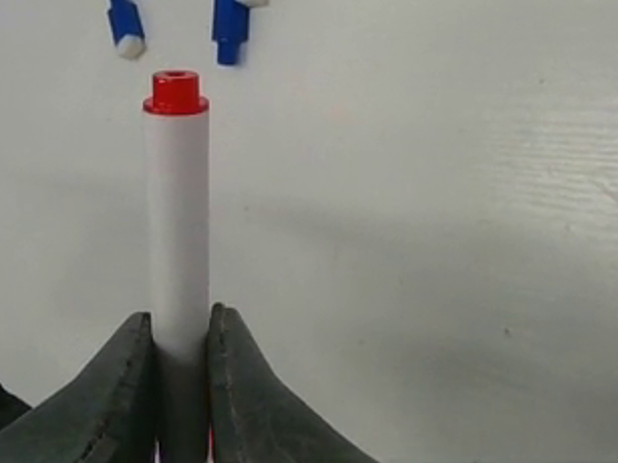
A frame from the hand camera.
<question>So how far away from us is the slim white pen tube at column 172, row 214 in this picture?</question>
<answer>~0.120 m.</answer>
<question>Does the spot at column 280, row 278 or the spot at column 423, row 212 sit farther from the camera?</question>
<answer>The spot at column 280, row 278.</answer>
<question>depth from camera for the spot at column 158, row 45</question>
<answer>~0.397 m.</answer>
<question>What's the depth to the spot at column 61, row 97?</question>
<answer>~0.460 m.</answer>
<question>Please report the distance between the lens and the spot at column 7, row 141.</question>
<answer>~0.507 m.</answer>
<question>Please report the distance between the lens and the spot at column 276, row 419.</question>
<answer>~0.092 m.</answer>
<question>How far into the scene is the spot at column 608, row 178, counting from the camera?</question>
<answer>~0.241 m.</answer>
